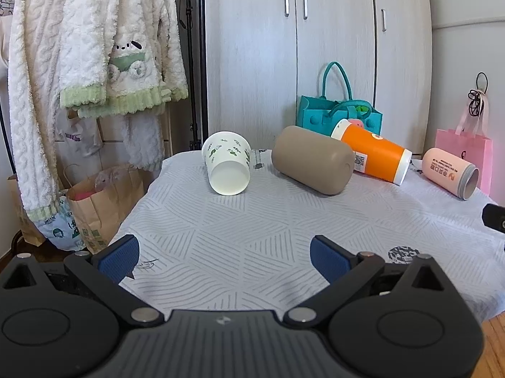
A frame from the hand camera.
Suppose the orange cup at (380,158) and the white cup at (225,150) swapped positions. From the camera's view, which side of the orange cup at (380,158) would the white cup at (225,150) sit on, right or left?
Right

If this image were mirrored top-to-bottom, would the white cup at (225,150) then be to the right or left of the orange cup at (380,158)?
Left

